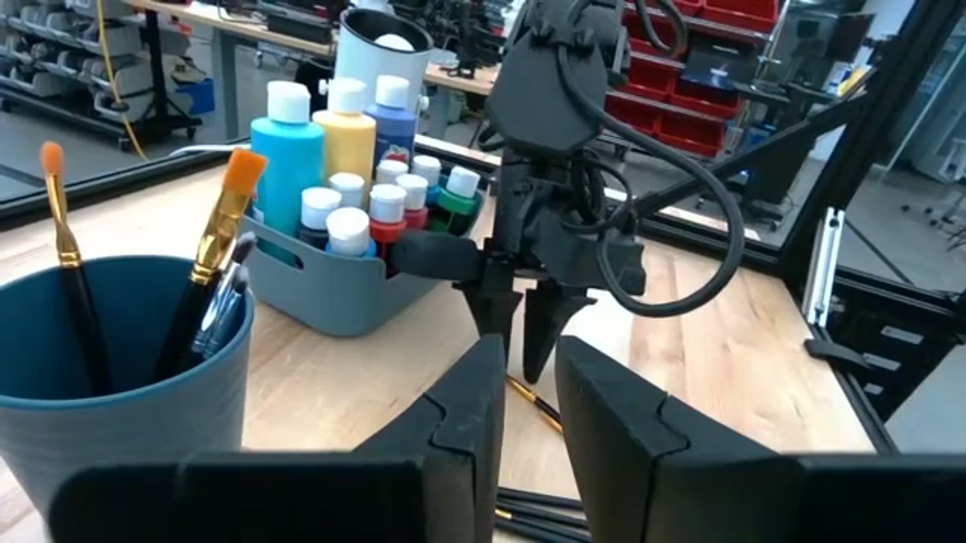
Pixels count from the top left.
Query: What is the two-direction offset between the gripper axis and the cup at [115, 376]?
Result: Left: 16.8 centimetres, then down: 5.5 centimetres.
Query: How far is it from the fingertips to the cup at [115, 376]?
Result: ~19.5 centimetres.
